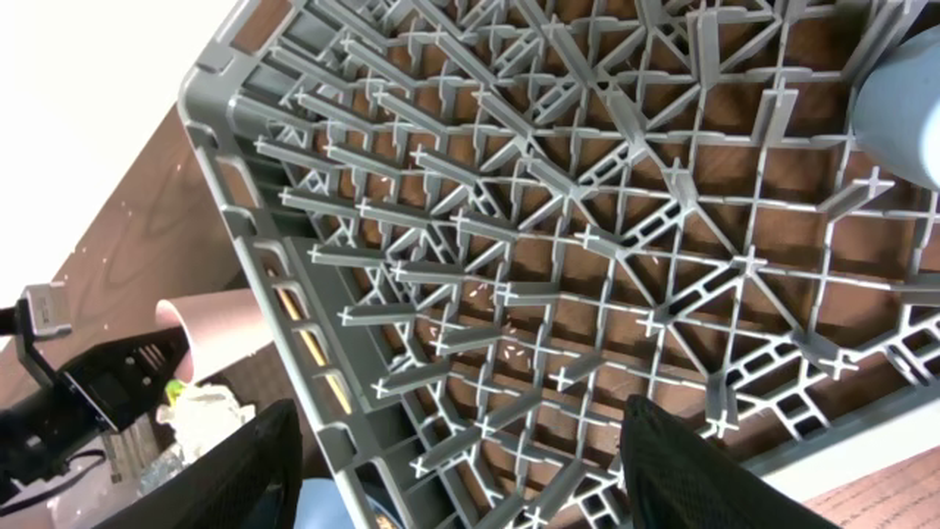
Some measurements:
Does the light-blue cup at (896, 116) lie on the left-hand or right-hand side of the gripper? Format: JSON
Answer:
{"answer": "right"}
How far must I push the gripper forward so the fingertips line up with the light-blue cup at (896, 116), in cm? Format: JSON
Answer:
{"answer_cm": 13}
